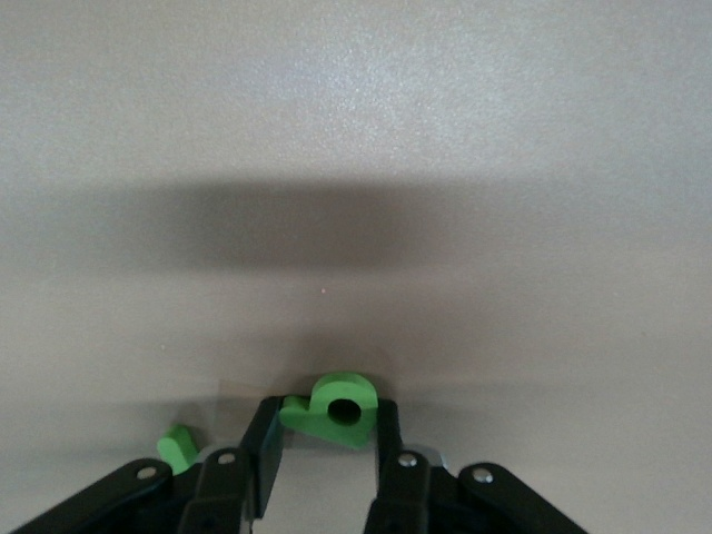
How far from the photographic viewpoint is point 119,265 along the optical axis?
0.145 metres

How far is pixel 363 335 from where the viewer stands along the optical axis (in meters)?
0.149

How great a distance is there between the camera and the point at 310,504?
165 mm

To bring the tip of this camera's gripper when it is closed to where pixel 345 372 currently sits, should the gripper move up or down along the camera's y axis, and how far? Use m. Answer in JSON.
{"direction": "up", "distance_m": 0.023}

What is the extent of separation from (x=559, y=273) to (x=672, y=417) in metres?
0.071

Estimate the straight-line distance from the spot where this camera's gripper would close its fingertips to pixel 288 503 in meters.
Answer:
0.035

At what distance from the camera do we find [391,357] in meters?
0.151

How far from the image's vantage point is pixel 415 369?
151 mm

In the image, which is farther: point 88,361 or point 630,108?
point 88,361

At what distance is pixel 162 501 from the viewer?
10.5cm

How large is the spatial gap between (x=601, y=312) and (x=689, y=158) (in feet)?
0.179

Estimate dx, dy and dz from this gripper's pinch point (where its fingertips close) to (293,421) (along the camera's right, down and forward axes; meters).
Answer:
(-0.012, -0.007, -0.014)

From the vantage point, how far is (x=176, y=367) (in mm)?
153

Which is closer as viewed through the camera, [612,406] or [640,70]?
[640,70]

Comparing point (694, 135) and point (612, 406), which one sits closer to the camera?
point (694, 135)

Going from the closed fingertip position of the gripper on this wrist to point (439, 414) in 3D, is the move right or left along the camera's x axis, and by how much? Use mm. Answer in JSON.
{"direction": "right", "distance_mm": 40}

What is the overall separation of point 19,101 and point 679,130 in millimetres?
205

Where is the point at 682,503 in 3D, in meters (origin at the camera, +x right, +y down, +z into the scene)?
(0.122, 0.089, 0.161)

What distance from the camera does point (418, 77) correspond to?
0.425 feet

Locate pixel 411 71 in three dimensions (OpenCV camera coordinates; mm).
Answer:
(16, -59, 129)

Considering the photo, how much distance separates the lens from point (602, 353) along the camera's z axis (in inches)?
5.84

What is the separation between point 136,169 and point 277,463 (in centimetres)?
11.1

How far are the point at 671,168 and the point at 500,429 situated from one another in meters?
0.104

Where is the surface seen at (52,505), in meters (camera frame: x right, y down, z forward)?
(-0.121, 0.094, 0.169)

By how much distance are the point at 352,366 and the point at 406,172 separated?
0.069m
